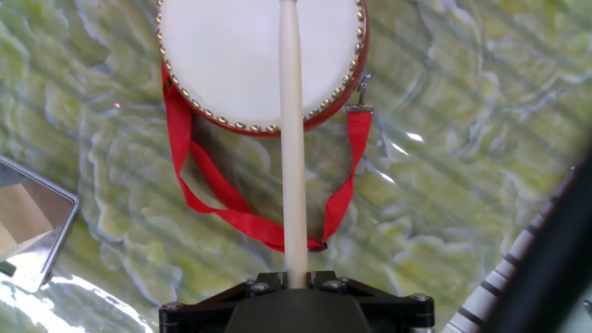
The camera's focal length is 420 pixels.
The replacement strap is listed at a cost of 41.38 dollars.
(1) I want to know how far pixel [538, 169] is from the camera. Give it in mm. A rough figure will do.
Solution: Depth: 446 millimeters.
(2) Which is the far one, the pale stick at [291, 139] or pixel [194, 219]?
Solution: Pixel [194, 219], it's more distant.
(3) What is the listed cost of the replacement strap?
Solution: 41.38 dollars
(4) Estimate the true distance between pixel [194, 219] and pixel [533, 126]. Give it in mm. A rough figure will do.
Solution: approx 376 millimeters
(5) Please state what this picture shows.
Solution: The picture shows a gripper holding a pale wooden stick over a white-topped drum with a red strap, on a glossy green patterned surface.
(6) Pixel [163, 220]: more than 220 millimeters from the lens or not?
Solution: Yes.
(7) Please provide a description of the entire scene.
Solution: A black gripper at the bottom holds a pale stick that extends over a drum with a white head, metallic studs and a red strap. The drum rests on a shiny, green, marble-like surface. A silver-edged object is partly visible at the left, while a black-and-white striped item and a blurred dark shape appear at the right.
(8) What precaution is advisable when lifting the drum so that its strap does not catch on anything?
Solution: Keep the strap gathered and clear.
